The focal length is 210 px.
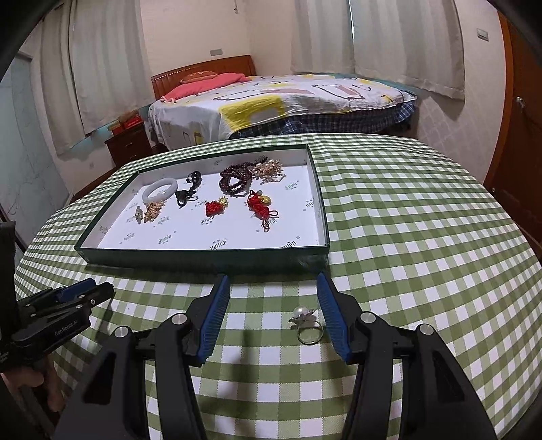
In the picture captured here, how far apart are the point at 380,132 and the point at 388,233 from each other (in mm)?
1108

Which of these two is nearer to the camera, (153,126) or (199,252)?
(199,252)

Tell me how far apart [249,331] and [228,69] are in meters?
2.96

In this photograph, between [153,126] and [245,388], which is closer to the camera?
[245,388]

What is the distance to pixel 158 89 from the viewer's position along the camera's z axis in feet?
5.65

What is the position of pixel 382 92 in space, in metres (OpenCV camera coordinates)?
(0.666, -0.823, 0.950)

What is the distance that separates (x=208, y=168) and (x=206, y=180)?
1.09 inches

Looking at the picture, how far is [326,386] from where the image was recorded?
0.11 m

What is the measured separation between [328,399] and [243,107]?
2.132 ft

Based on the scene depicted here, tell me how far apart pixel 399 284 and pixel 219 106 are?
2.053 ft

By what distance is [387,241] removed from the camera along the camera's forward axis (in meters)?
0.19

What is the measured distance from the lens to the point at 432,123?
3.471ft

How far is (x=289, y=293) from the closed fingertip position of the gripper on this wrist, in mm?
42

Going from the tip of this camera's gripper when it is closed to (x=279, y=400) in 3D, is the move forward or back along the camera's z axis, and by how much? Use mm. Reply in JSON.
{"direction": "back", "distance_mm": 27}

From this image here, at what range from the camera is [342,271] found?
0.17 metres

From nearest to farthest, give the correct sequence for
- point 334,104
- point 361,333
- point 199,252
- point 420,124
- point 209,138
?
1. point 361,333
2. point 199,252
3. point 209,138
4. point 334,104
5. point 420,124

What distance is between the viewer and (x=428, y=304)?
132 mm

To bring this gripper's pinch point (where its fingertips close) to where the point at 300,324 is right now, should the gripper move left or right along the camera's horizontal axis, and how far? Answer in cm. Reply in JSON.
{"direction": "right", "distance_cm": 1.8}

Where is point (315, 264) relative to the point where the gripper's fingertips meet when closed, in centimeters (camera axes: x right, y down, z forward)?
(3.3, -0.6, 3.7)

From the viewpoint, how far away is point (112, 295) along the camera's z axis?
0.565ft

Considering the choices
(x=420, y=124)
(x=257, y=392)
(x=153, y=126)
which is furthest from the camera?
(x=153, y=126)

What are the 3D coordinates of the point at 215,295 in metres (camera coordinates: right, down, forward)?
(-0.029, 0.034, 0.096)

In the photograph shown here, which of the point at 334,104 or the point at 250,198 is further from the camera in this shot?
the point at 334,104

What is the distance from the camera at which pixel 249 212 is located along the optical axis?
0.813ft

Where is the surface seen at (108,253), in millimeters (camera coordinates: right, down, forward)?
(-190, 31, 181)

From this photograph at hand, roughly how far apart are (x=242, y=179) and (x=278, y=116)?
43.9 centimetres

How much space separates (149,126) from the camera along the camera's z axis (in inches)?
74.19
